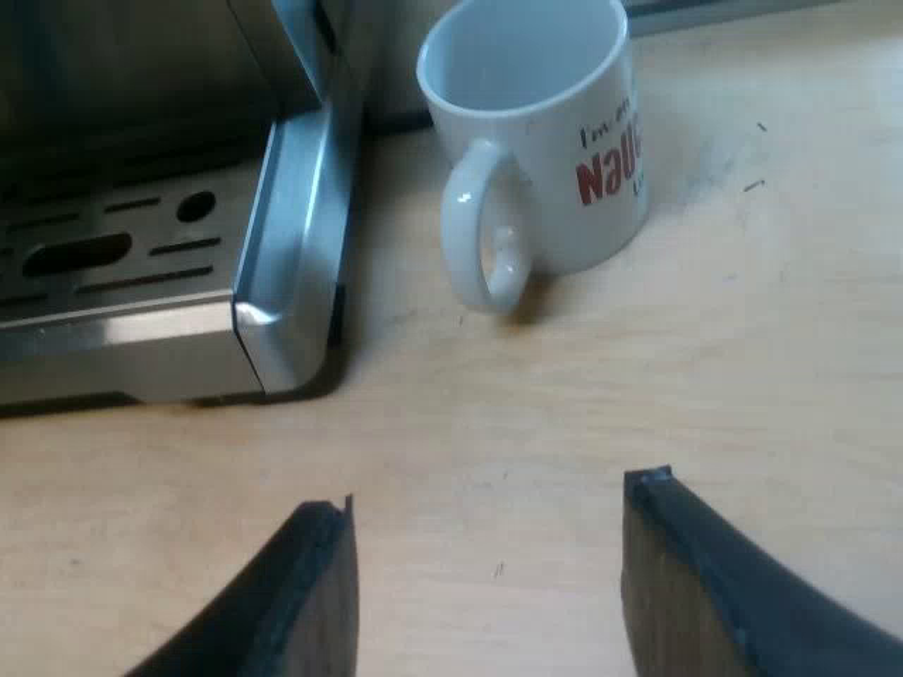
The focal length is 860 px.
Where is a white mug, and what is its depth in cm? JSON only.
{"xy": [543, 134], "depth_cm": 31.3}
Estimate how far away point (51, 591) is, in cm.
35.6
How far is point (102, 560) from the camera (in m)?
0.36
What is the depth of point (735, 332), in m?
0.34
